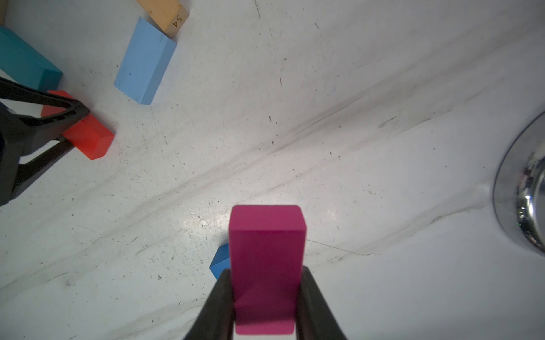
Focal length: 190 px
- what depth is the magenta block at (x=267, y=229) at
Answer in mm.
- ~66 millimeters
